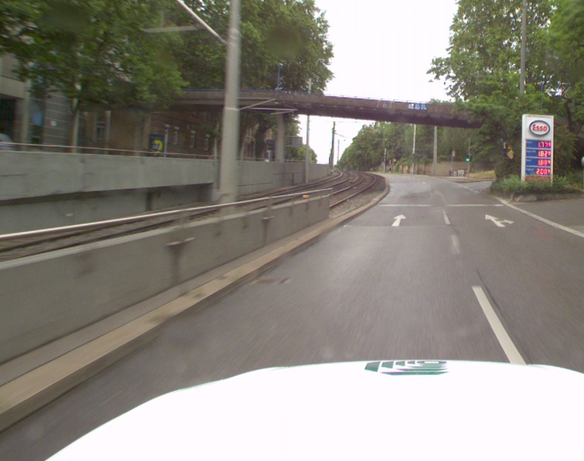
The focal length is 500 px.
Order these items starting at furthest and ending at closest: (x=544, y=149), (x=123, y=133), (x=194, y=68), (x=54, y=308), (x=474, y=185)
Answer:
(x=123, y=133), (x=194, y=68), (x=474, y=185), (x=544, y=149), (x=54, y=308)

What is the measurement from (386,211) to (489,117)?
1326 centimetres

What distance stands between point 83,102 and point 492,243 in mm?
34625

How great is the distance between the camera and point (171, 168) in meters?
23.9

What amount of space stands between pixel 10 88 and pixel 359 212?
1155 inches

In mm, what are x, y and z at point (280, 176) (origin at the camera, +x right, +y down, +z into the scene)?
(-603, -4172, 39662)

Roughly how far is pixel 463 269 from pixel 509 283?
1039mm

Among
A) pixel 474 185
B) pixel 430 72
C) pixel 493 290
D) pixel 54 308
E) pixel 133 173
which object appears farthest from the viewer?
pixel 474 185

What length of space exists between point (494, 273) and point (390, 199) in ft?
70.8

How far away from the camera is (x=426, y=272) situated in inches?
300

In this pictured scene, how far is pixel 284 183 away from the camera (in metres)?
40.9

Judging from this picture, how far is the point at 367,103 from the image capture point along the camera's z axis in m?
36.2

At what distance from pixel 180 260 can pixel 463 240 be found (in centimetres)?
669

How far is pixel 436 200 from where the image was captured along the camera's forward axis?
2737 cm

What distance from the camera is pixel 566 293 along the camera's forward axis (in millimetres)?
6038

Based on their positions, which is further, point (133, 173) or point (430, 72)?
point (430, 72)

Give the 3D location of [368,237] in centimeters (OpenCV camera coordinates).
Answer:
(190, 18, 1213)

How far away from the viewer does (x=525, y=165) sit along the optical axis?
25739 mm

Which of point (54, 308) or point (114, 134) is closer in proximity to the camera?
point (54, 308)

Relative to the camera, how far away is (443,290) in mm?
6434

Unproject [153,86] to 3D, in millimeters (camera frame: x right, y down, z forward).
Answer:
(-9008, -9671, 35708)

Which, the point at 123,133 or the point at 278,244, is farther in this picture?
the point at 123,133

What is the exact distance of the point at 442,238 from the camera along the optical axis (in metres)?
11.4
